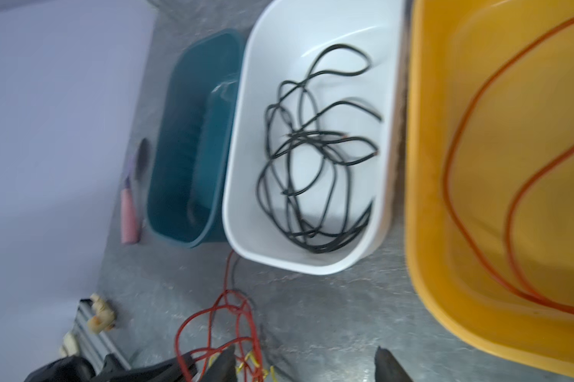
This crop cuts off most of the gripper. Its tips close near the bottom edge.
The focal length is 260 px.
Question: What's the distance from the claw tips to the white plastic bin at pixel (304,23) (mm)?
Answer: 297

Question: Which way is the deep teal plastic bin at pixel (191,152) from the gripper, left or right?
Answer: left

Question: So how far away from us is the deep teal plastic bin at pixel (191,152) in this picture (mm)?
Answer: 400

